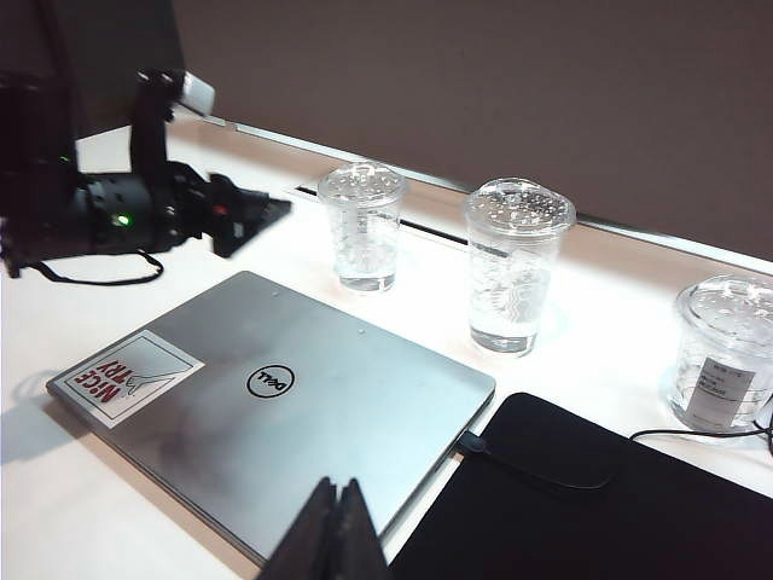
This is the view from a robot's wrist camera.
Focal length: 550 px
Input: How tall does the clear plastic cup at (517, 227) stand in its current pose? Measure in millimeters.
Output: 147 mm
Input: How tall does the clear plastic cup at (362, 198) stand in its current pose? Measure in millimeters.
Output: 125 mm
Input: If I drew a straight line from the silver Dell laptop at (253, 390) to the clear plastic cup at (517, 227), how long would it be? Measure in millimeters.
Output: 259 mm
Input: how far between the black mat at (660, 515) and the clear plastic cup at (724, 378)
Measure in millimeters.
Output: 108 mm
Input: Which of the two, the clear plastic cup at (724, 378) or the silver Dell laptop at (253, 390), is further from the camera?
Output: the silver Dell laptop
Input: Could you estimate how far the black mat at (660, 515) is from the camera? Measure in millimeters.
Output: 381 mm
